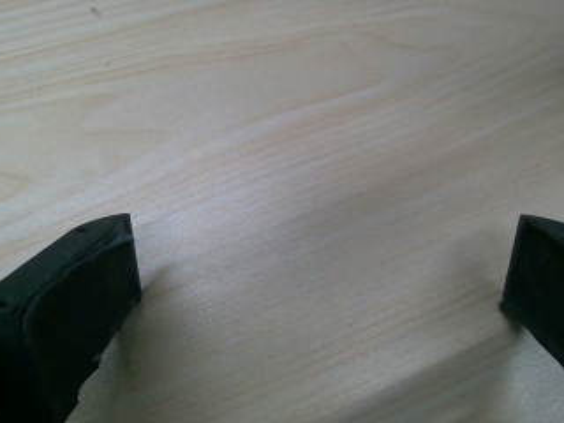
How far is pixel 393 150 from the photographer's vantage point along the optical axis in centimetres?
11.8

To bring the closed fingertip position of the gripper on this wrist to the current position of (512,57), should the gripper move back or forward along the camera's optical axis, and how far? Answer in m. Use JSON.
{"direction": "forward", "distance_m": 0.022}

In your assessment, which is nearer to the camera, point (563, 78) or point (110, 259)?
point (110, 259)

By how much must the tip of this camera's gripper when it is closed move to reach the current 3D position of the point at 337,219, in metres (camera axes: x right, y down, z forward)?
(0.004, -0.005, -0.005)

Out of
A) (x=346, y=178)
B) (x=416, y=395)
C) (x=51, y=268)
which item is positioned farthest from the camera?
(x=346, y=178)

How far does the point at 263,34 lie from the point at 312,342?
11.0 centimetres

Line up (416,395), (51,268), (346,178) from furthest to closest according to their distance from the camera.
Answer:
(346,178) → (416,395) → (51,268)

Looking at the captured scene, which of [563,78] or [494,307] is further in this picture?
[563,78]

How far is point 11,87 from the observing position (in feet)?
0.432

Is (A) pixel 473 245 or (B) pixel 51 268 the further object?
(A) pixel 473 245

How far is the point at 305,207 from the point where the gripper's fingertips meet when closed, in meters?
0.010

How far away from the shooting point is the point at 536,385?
8.9 centimetres

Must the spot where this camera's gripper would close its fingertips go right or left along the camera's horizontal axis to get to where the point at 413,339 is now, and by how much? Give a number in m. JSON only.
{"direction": "right", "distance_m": 0.021}

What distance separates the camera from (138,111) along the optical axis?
126 millimetres

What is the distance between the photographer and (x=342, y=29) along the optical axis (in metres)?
0.142

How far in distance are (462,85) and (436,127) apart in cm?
2.2

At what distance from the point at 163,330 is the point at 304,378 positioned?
3.7 cm

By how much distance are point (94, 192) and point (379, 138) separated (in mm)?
88

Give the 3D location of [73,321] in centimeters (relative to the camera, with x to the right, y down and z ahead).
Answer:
(-3.6, 1.9, 6.7)

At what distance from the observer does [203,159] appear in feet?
0.387

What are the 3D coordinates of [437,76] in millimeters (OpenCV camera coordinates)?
(54, -47, 132)

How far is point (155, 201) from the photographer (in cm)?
11.2

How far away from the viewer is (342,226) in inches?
4.24

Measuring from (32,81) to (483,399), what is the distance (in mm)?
166

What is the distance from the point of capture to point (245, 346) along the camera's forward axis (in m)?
0.094

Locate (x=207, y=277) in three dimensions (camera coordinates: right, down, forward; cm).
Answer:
(-2.0, 1.8, 10.2)
